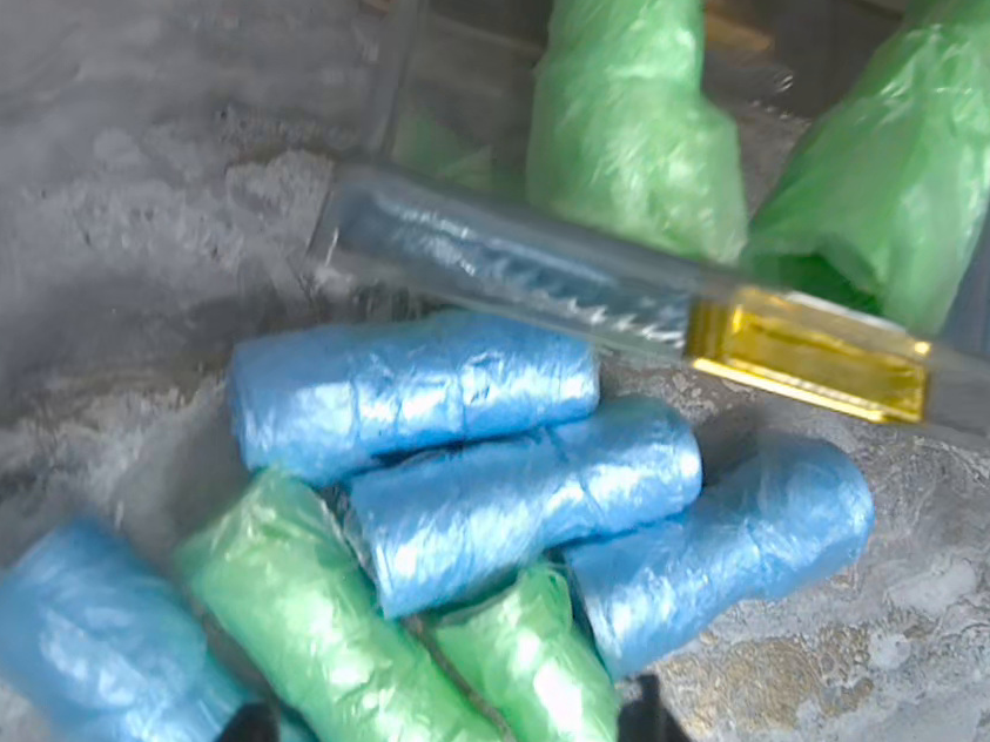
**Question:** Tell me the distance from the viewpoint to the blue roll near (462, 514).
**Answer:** 21.2 cm

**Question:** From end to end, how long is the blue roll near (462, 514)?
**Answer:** 10.0 cm

